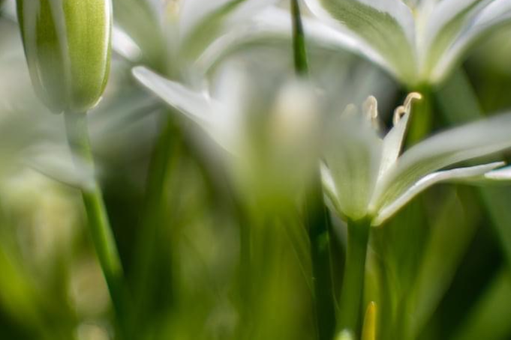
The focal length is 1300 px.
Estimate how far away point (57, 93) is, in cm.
9.3
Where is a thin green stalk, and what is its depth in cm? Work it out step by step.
Pixel: (99, 222)
Edges: (70, 111), (128, 335)
Apparent size = sqrt((128 - 70)^2 + (335 - 111)^2) = 231 px
Actual size ≈ 1.7 cm
Distance = focal length * actual size / apparent size = 1300 * 1.7 / 231 = 9.6 cm
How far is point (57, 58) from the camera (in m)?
0.093
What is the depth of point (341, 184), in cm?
9.2
